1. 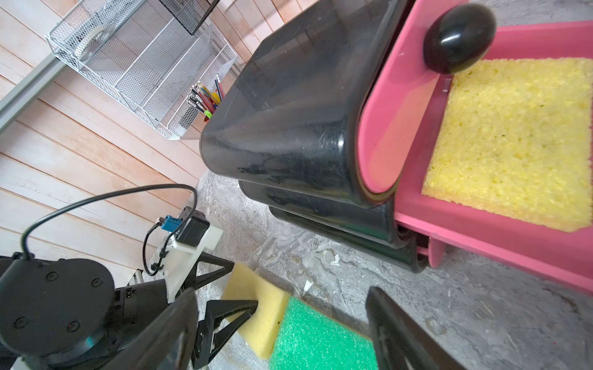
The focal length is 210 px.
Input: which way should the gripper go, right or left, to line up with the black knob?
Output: right
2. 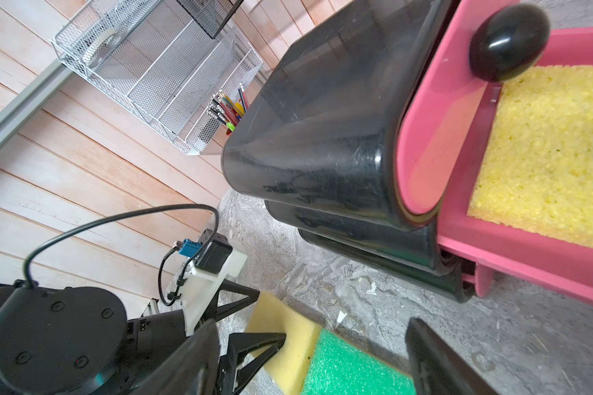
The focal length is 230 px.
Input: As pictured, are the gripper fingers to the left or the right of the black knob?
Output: left
